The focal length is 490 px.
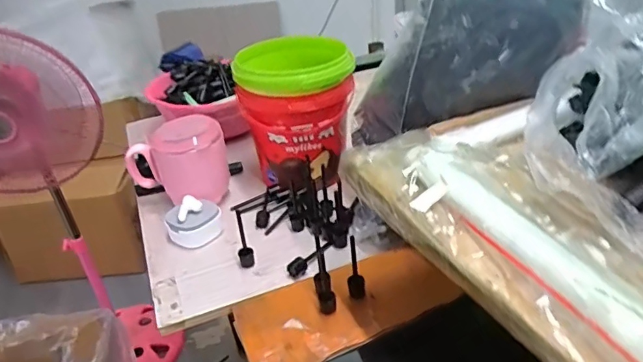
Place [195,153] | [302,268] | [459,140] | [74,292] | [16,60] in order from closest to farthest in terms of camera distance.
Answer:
[459,140] < [302,268] < [195,153] < [16,60] < [74,292]

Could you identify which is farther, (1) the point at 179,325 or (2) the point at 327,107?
(2) the point at 327,107

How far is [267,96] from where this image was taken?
523 millimetres

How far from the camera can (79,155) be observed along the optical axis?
3.470ft

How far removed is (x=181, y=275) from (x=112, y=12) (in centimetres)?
109.7

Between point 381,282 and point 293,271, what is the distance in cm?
8.4

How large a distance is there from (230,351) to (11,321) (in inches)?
23.40

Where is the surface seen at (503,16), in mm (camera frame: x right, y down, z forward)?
(154, -139, 417)

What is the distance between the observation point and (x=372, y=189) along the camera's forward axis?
34.6 centimetres

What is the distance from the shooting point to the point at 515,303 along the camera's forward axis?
0.237 meters

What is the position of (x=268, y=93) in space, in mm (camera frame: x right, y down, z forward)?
(-56, -92, 520)

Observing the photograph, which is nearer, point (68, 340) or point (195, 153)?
point (195, 153)

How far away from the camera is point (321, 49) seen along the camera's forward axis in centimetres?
59.8

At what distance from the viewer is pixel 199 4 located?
4.805 feet

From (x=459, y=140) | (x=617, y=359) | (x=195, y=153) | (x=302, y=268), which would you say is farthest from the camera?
(x=195, y=153)

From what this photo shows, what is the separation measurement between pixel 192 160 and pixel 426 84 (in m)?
0.266

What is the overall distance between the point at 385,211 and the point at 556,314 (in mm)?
132

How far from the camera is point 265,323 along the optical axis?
1.379 feet

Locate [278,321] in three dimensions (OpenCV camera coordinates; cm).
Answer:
(-3.7, 12.0, 42.1)

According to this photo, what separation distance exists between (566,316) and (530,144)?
100 millimetres

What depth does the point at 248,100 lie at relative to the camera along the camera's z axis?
53.1 cm

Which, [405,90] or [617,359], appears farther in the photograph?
[405,90]

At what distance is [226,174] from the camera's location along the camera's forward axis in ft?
1.959
